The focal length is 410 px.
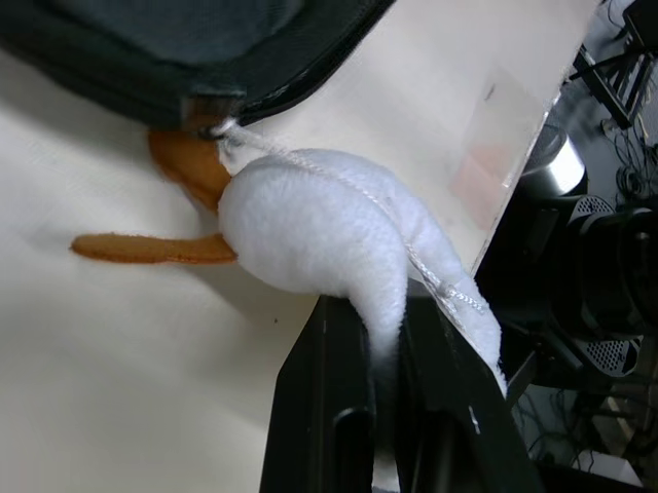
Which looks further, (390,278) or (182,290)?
(182,290)

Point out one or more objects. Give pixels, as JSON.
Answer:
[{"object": "thin white cord", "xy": [301, 161]}]

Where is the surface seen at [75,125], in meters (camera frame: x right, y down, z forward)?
(-0.058, -0.027, 0.092)

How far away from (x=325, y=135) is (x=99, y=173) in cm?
6.3

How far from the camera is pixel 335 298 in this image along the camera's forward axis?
0.234 feet

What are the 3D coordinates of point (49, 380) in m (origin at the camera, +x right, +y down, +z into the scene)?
(-0.061, 0.030, 0.088)

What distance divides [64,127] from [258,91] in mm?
45

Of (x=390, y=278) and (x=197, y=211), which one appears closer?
(x=390, y=278)

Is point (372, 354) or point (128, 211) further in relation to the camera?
point (128, 211)

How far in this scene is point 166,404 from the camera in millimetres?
96

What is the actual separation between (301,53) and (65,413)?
0.329 ft

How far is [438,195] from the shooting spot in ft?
0.509

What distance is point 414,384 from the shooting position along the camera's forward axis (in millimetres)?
60

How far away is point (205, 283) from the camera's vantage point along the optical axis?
0.100 m

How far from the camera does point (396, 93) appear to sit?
151 mm

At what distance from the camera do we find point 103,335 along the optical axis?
0.092 meters

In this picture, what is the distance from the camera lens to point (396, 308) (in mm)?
67
